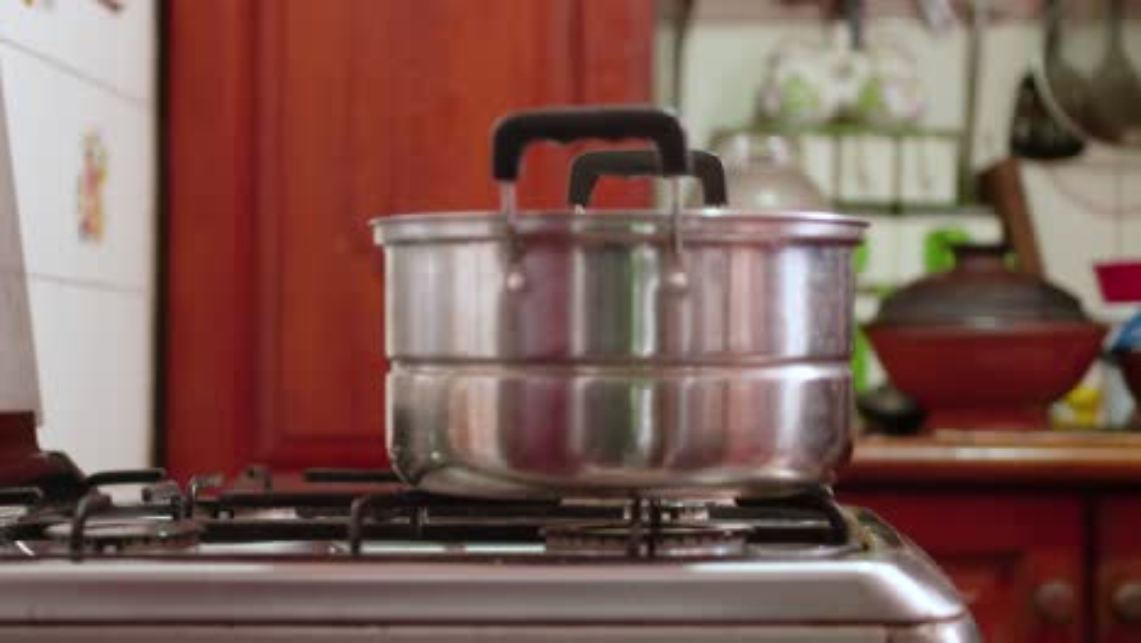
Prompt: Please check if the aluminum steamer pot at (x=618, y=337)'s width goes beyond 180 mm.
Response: yes

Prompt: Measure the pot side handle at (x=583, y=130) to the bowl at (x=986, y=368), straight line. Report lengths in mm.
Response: 1583

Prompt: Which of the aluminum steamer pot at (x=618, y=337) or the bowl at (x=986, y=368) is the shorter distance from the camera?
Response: aluminum steamer pot

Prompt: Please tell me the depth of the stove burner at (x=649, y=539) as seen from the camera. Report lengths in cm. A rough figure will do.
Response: 169

